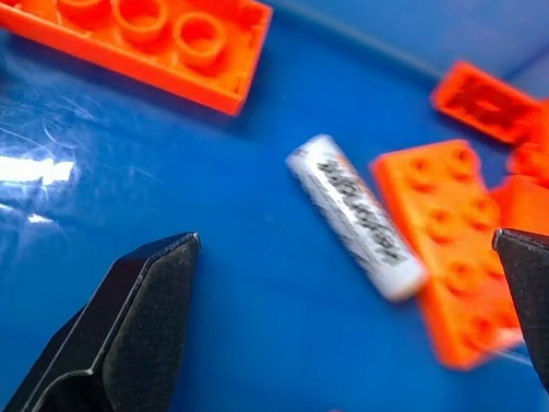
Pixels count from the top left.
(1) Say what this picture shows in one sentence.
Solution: A small white cylinder with dark printing, which looks like a battery, lies on a shiny blue surface among orange toy bricks, with black gripper fingers at the edges.
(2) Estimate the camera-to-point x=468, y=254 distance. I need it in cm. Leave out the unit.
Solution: 11.6
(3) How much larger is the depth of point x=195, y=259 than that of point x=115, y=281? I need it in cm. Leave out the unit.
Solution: 2.8
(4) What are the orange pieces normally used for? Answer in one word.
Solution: Building
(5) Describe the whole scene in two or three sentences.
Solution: Several bright orange toy bricks are spread over a glossy, scratched blue surface, with one at the top left and more on the right. A white cylinder with black printing, likely a battery, lies beside the bricks on the right. Two black gripper fingers reach in from the lower left and the right edge, and parts of the image are blurry.
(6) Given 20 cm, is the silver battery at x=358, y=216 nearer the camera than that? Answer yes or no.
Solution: yes
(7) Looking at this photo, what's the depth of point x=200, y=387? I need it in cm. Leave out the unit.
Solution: 9.4
